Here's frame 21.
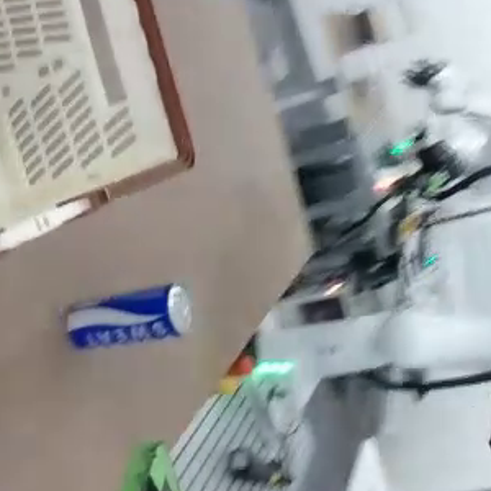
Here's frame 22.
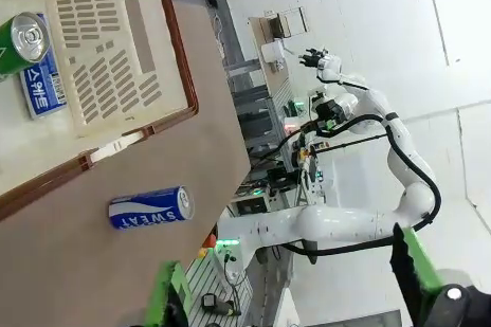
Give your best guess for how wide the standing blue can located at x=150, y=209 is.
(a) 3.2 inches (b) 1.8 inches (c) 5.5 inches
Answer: b
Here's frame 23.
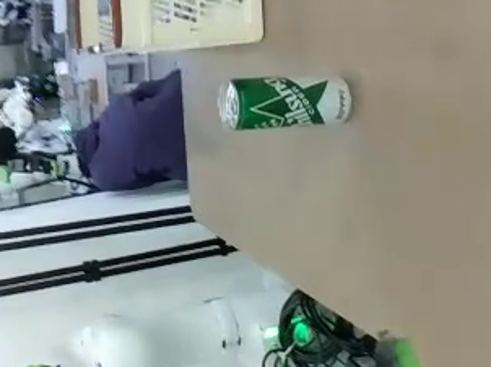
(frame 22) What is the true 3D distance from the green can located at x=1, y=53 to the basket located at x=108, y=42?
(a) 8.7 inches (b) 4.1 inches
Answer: a
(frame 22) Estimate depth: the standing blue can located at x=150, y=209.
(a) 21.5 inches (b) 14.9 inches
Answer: a
